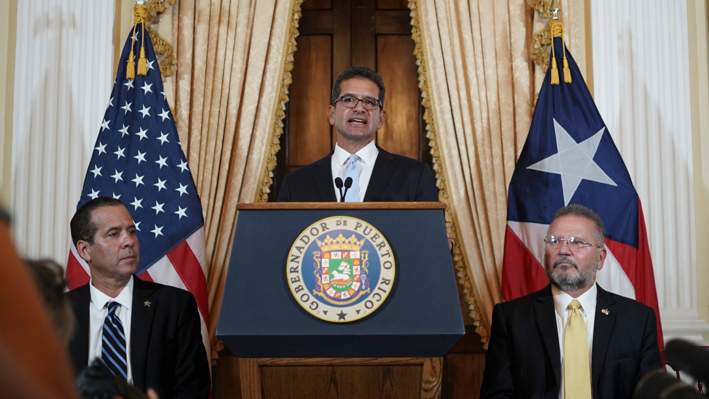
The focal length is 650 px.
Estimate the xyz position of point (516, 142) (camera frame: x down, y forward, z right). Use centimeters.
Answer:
(-37, 416, 104)

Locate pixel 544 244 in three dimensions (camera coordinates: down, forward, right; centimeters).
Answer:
(26, 375, 110)

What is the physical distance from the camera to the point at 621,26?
13.9ft

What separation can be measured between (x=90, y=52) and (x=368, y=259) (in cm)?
313

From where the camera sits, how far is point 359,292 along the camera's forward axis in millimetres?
1846

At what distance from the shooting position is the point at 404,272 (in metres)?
1.88

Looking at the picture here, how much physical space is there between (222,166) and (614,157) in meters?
2.38

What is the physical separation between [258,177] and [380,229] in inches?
90.4

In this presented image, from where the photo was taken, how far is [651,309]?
2.65 meters

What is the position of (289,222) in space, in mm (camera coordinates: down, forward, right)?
(68, 1950, -197)

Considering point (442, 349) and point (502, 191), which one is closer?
point (442, 349)

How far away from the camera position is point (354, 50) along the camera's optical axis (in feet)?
15.4

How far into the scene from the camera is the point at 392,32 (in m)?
4.69

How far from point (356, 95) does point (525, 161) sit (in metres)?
1.40

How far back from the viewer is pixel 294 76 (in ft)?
15.3

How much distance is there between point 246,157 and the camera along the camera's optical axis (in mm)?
4124

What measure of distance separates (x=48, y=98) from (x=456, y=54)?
105 inches

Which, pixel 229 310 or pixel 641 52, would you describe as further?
pixel 641 52

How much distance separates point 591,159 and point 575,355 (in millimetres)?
1578

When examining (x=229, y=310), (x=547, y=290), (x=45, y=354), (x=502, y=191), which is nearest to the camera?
(x=45, y=354)

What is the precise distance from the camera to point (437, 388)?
190cm

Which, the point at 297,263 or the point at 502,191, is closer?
the point at 297,263

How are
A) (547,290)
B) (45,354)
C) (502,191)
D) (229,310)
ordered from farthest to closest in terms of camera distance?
(502,191) > (547,290) > (229,310) > (45,354)
